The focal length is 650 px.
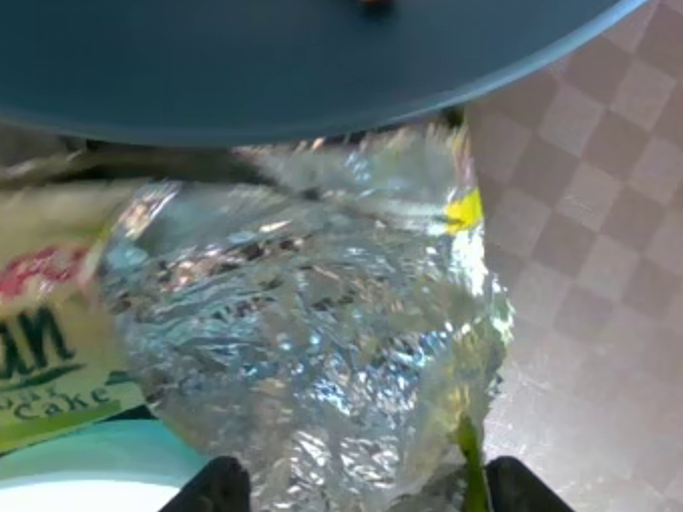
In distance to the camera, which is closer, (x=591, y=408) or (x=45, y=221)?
(x=45, y=221)

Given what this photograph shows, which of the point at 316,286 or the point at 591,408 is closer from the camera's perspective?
the point at 316,286

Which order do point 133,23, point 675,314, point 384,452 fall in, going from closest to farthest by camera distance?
point 384,452, point 133,23, point 675,314

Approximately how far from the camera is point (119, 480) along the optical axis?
0.092m

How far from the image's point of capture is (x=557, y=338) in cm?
14.9

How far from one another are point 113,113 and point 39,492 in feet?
0.177

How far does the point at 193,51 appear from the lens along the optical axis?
110 millimetres

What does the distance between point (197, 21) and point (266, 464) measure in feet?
0.259

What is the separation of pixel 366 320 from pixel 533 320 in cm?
7.0

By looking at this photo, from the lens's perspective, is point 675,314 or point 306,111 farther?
point 675,314

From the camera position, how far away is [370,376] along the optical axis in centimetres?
9.0

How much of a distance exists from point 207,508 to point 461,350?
4.0cm

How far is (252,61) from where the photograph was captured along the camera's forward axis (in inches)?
4.30

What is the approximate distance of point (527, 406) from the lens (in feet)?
0.497

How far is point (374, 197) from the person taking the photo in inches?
3.76

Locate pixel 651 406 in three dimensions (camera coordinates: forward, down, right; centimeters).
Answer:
(15.5, 3.7, 7.5)

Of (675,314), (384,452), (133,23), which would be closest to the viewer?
(384,452)

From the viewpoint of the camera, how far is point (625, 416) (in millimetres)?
155

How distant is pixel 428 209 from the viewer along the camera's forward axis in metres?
0.096

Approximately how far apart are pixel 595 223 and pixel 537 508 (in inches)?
3.45

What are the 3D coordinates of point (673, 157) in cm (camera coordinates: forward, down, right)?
(14.5, -2.2, 7.5)

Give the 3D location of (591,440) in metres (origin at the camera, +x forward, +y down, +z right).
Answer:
(0.155, 0.045, 0.060)

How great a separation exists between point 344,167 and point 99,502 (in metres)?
0.060
